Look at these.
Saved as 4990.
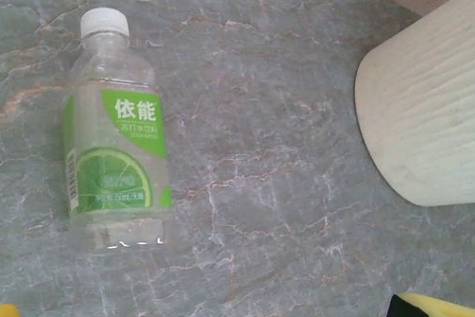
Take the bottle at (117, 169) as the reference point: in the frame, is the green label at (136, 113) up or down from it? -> Up.
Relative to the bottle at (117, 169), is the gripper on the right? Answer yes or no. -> Yes.
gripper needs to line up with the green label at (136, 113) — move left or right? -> Left.
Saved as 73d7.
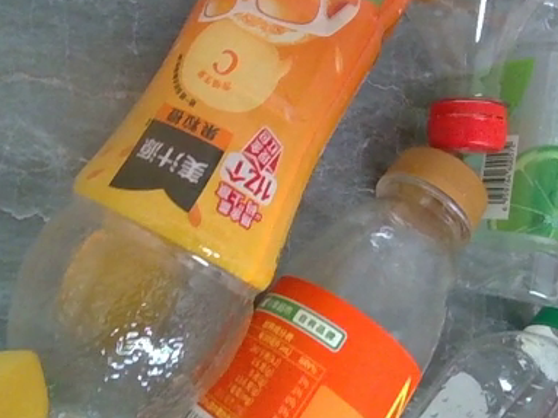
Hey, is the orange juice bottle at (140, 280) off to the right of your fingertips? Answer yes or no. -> No.
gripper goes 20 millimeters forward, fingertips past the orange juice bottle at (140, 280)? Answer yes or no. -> No.
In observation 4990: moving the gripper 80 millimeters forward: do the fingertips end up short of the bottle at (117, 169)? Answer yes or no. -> Yes.
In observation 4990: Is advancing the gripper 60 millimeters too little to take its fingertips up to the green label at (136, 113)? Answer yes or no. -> Yes.
